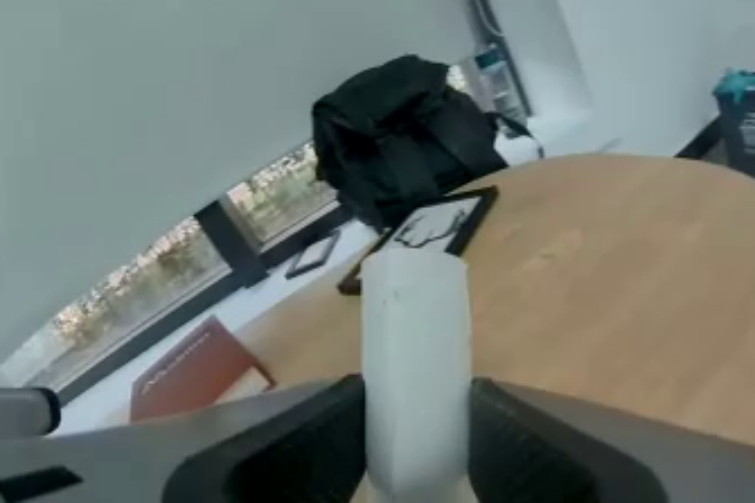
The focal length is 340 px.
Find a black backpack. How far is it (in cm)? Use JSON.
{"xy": [397, 138], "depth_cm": 67.9}
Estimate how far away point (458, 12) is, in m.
0.88
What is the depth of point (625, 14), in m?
0.74
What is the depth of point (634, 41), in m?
0.77
